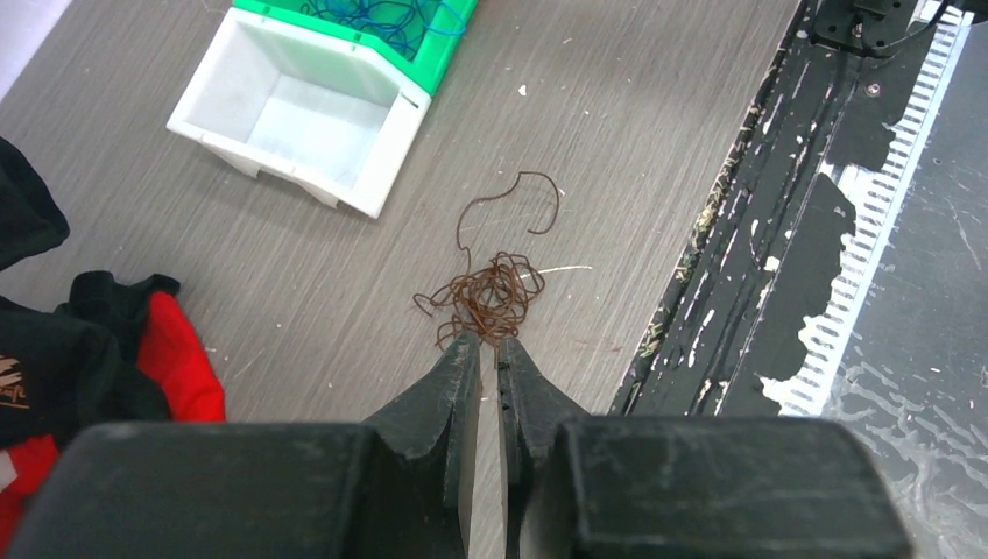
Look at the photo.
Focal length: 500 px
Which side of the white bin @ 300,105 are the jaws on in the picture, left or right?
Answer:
Right
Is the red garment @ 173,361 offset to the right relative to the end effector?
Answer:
No
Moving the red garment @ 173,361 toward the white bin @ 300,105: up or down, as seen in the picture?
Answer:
Up
